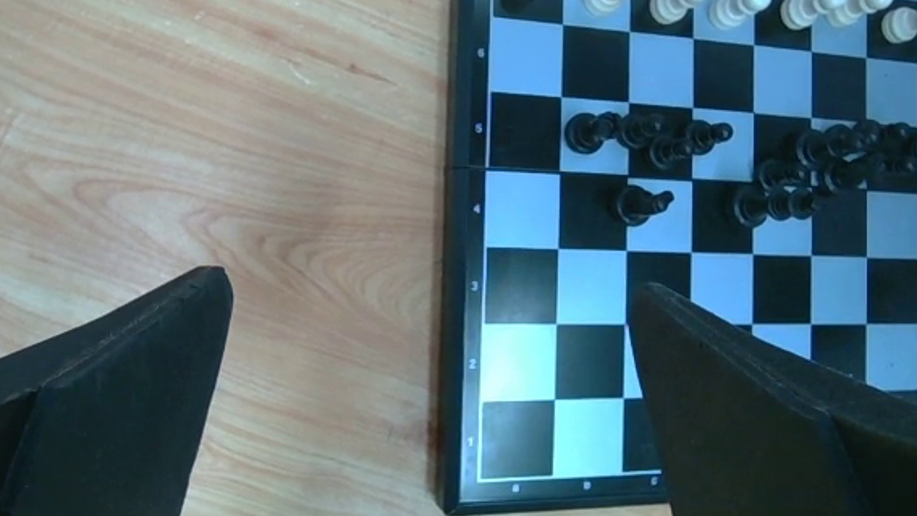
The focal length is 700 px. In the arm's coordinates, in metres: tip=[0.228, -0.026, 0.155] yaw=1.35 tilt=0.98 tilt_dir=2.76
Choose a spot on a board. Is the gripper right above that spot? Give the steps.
Board: pixel (853, 287)
Spot straight below the gripper: (349, 280)
Gap right in the picture ≈ 0.235 m
Gap up in the picture ≈ -0.001 m
Picture right, in the arm's axes = (cos(yaw), sin(yaw)) = (cos(1.35), sin(1.35)) = (0.219, 0.976)
Picture up, in the arm's axes = (-sin(yaw), cos(yaw)) = (-0.976, 0.219)
Move = gap right · picture right + gap up · picture up = 0.235 · (0.219, 0.976) + (-0.001) · (-0.976, 0.219) = (0.052, 0.229) m
Target = tip + move = (0.228, -0.026) + (0.052, 0.229) = (0.280, 0.203) m
Length of the move = √(0.052² + 0.229²) = 0.235 m
Lined up (within 0.02 m)? 0.235 ≥ 0.02, so no
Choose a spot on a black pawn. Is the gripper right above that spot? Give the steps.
Black pawn: pixel (638, 203)
Spot straight below the gripper: (349, 280)
Gap right in the picture ≈ 0.114 m
Gap up in the picture ≈ 0.034 m
Picture right, in the arm's axes = (cos(yaw), sin(yaw)) = (cos(1.35), sin(1.35)) = (0.219, 0.976)
Picture up, in the arm's axes = (-sin(yaw), cos(yaw)) = (-0.976, 0.219)
Move = gap right · picture right + gap up · picture up = 0.114 · (0.219, 0.976) + 0.034 · (-0.976, 0.219) = (-0.008, 0.119) m
Target = tip + move = (0.228, -0.026) + (-0.008, 0.119) = (0.220, 0.093) m
Length of the move = √((-0.008)² + 0.119²) = 0.119 m
Lined up (within 0.02 m)? 0.119 ≥ 0.02, so no
